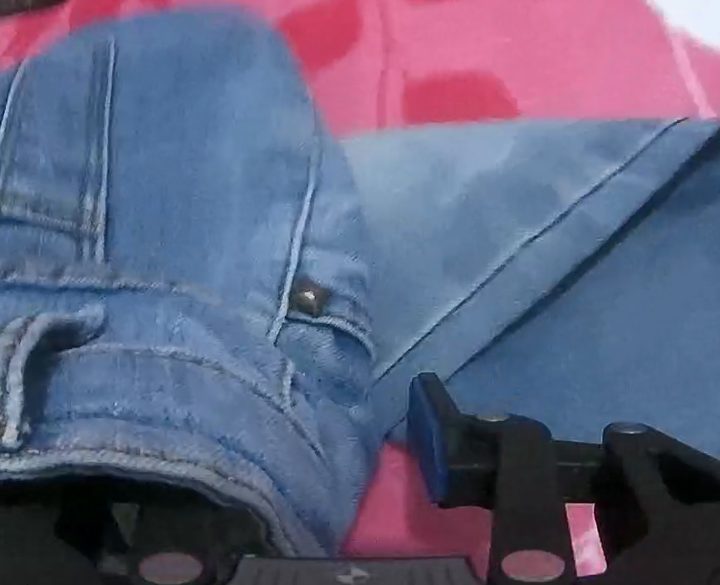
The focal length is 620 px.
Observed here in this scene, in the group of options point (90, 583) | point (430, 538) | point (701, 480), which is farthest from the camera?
point (430, 538)

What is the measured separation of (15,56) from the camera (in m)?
0.253

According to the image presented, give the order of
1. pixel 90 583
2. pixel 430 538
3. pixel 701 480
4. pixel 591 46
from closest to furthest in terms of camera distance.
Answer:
pixel 90 583 < pixel 701 480 < pixel 430 538 < pixel 591 46

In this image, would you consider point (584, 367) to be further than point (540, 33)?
No

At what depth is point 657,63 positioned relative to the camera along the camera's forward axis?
0.217 metres

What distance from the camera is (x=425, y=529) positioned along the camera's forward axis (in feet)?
0.529

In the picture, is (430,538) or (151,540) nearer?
(151,540)

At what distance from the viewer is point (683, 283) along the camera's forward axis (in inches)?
6.90

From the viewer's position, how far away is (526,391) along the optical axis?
17.0cm

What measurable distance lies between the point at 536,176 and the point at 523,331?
4.5cm

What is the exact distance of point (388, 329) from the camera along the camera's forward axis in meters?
0.172

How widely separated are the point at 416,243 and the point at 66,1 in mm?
230

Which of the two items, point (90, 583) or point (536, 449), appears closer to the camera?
point (90, 583)

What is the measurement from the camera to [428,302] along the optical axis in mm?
171

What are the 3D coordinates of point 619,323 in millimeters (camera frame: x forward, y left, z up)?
(174, -77, -10)

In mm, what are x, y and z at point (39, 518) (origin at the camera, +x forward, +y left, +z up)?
(63, 38, -27)

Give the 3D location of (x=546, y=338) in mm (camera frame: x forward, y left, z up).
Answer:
(174, -54, -14)

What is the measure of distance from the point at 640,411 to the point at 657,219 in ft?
0.200

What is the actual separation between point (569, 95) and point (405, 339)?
0.118 metres

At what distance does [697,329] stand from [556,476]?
0.394 ft

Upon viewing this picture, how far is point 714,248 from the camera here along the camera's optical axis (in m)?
0.176

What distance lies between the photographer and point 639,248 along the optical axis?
7.05 inches
